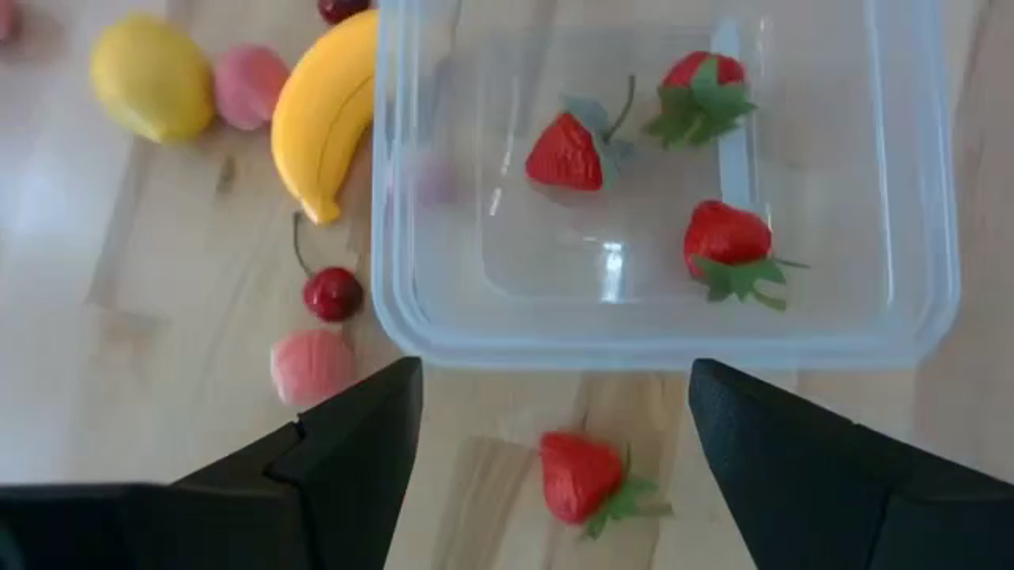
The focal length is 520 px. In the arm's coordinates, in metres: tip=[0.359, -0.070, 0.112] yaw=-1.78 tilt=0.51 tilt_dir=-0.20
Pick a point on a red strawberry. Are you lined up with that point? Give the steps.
Red strawberry: pixel (593, 491)
Going straight down, the gripper lands at: (538, 378)
Offset right in the picture ~ 0.019 m
Offset up in the picture ~ -0.042 m
Picture right, in the arm's axes = (cos(yaw), sin(yaw)) = (cos(-1.78), sin(-1.78)) = (-0.208, -0.978)
Picture up, in the arm's axes = (-sin(yaw), cos(yaw)) = (0.978, -0.208)
Move = offset right * picture right + offset up * picture up = 0.019 * (-0.208, -0.978) + (-0.042) * (0.978, -0.208) = (-0.045, -0.010) m
New position = tip + move = (0.359, -0.070) + (-0.045, -0.010) = (0.314, -0.080) m
Length of the move = sqrt((-0.045)**2 + (-0.010)**2) = 0.046 m
Lined up (within 0.02 m)? 0.046 >= 0.02, so no
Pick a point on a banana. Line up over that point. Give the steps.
Banana: pixel (322, 117)
Going straight down, the gripper lands at: (538, 378)
Offset right in the picture ~ -0.084 m
Offset up in the picture ~ 0.102 m
Picture right, in the arm's axes = (cos(yaw), sin(yaw)) = (cos(-1.78), sin(-1.78)) = (-0.208, -0.978)
Picture up, in the arm's axes = (-sin(yaw), cos(yaw)) = (0.978, -0.208)
Move = offset right * picture right + offset up * picture up = -0.084 * (-0.208, -0.978) + 0.102 * (0.978, -0.208) = (0.117, 0.061) m
New position = tip + move = (0.359, -0.070) + (0.117, 0.061) = (0.476, -0.009) m
Length of the move = sqrt(0.117**2 + 0.061**2) = 0.132 m
Lined up to begin with (within 0.02 m)? 0.132 >= 0.02, so no
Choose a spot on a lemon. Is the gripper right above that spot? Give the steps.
Lemon: pixel (149, 62)
Going straight down, the gripper lands at: (538, 378)
Offset right in the picture ~ -0.150 m
Offset up in the picture ~ 0.121 m
Picture right, in the arm's axes = (cos(yaw), sin(yaw)) = (cos(-1.78), sin(-1.78)) = (-0.208, -0.978)
Picture up, in the arm's axes = (-sin(yaw), cos(yaw)) = (0.978, -0.208)
Move = offset right * picture right + offset up * picture up = -0.150 * (-0.208, -0.978) + 0.121 * (0.978, -0.208) = (0.150, 0.122) m
New position = tip + move = (0.359, -0.070) + (0.150, 0.122) = (0.509, 0.052) m
Length of the move = sqrt(0.150**2 + 0.122**2) = 0.193 m
Lined up (within 0.02 m)? 0.193 >= 0.02, so no
